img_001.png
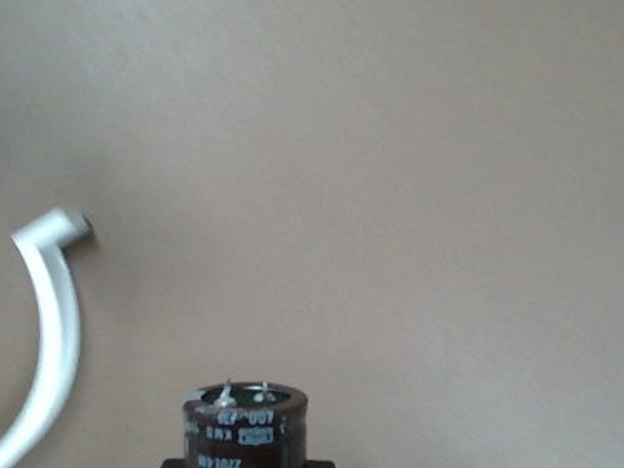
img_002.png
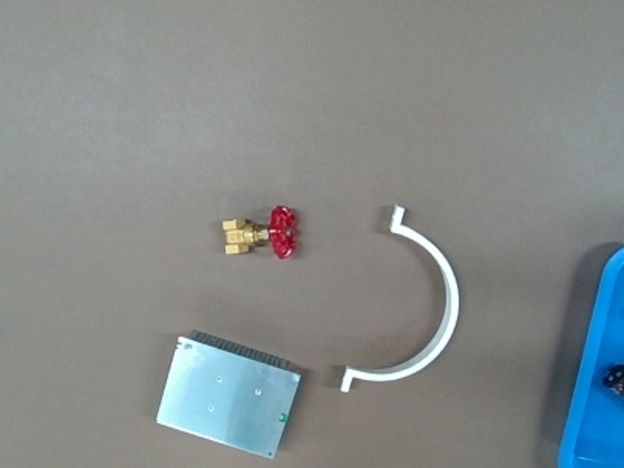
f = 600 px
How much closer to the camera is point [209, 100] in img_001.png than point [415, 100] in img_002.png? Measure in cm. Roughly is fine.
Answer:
32 cm
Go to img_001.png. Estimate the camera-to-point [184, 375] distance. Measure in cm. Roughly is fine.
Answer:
approximately 28 cm
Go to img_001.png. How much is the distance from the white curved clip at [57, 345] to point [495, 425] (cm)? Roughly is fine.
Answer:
approximately 21 cm
